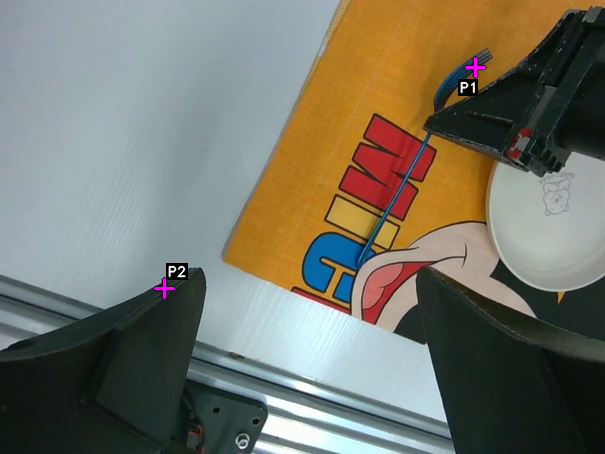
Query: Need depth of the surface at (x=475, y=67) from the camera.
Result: 340 mm
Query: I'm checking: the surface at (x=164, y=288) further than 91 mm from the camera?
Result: yes
